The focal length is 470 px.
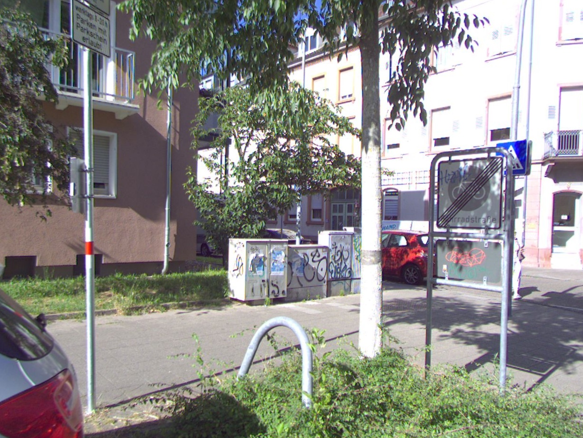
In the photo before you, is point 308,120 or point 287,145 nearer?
point 308,120

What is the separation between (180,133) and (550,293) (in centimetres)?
978

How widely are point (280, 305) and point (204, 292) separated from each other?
155cm

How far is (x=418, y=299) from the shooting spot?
9692mm

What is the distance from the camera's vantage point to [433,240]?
4.40m

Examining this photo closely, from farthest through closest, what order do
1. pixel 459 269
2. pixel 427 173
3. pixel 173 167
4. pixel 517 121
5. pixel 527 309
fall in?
pixel 427 173 > pixel 517 121 > pixel 459 269 > pixel 173 167 > pixel 527 309

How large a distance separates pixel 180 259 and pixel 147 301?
13.7 ft

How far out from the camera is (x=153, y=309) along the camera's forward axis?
7.23 meters

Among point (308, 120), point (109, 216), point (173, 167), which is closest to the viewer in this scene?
point (308, 120)

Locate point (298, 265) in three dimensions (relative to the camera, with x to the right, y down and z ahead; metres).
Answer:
(0.11, 0.85, 9.02)

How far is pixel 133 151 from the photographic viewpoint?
10.6 meters

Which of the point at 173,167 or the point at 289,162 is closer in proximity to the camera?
the point at 289,162

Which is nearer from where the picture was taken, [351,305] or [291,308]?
[291,308]

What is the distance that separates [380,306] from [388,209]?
17.5 feet

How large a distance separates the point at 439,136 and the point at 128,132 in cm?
1918

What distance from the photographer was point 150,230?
10871mm

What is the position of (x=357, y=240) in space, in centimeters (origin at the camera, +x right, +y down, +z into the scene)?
(139, 45, 1019)

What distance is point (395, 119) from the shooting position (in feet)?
12.6

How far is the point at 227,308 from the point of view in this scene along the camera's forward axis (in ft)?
25.4

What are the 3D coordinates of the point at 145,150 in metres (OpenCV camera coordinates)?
(-3.39, -1.52, 10.77)

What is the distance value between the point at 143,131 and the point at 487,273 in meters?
12.3

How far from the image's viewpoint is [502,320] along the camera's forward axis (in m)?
7.99

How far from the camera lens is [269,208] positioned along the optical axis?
33.0 ft
